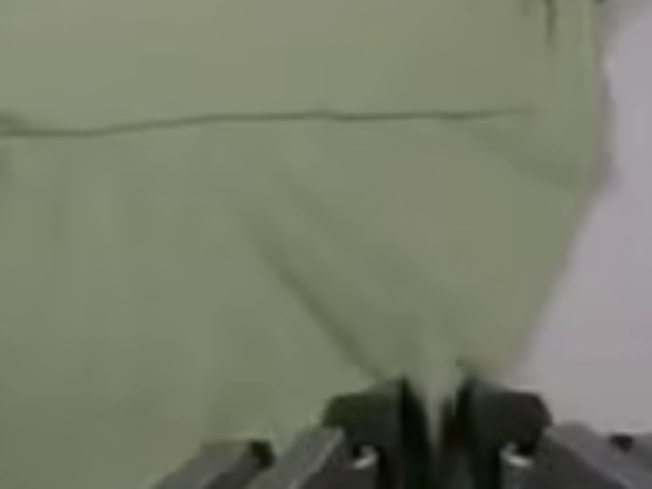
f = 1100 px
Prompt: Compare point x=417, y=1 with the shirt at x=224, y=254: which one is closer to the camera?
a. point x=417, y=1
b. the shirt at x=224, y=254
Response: b

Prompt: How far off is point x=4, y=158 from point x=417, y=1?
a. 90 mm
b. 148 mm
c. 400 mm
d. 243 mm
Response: b

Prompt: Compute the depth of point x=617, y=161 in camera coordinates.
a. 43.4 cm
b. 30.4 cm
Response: b

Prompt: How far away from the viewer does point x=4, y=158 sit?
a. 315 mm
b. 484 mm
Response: a

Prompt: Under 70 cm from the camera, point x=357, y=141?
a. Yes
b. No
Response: a

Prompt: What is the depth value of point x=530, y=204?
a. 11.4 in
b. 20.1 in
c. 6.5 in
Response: a

